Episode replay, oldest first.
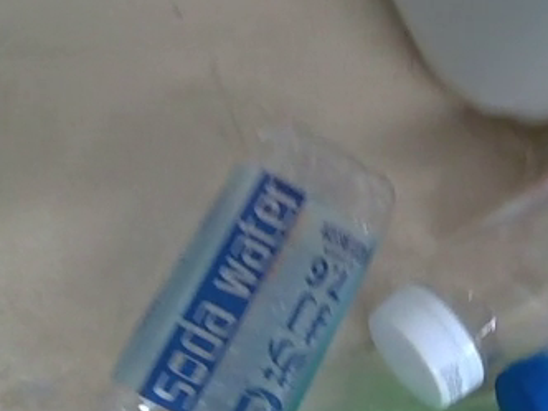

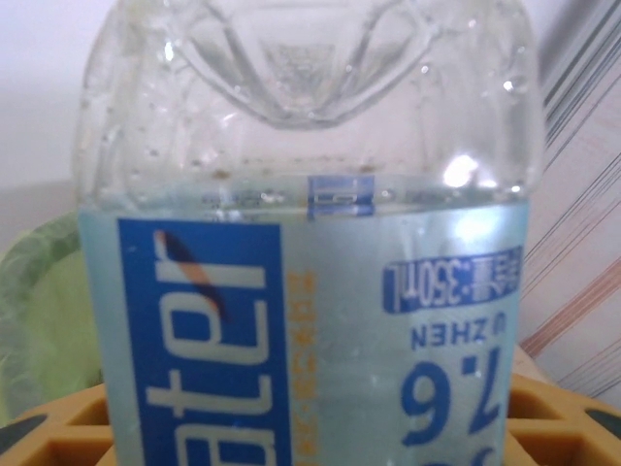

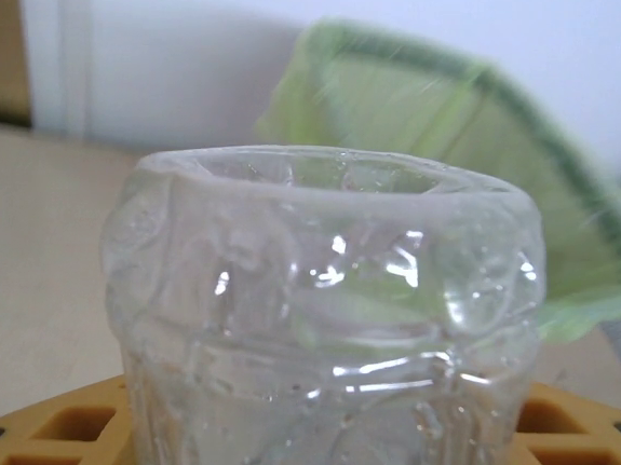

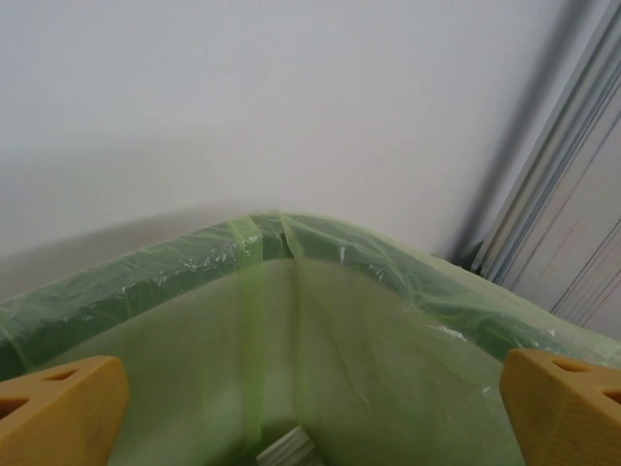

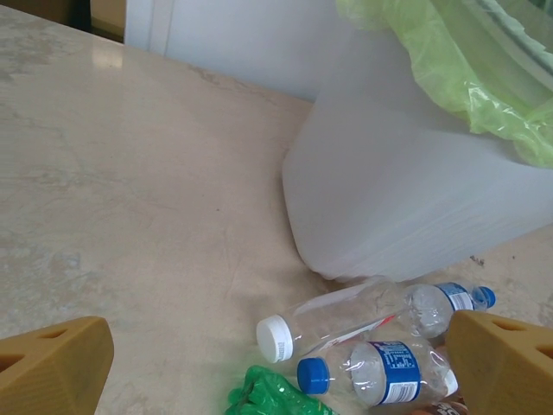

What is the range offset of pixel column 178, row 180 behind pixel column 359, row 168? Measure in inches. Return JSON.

{"estimate_in": 4.6}

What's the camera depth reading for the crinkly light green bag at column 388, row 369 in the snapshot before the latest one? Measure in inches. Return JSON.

{"estimate_in": 8.1}

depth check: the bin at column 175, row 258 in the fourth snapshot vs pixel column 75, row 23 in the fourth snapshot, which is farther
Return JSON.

{"estimate": "pixel column 75, row 23 in the fourth snapshot"}

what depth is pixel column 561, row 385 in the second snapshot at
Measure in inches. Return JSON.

{"estimate_in": 27.8}

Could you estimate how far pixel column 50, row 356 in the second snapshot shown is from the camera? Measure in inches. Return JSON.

{"estimate_in": 8.5}

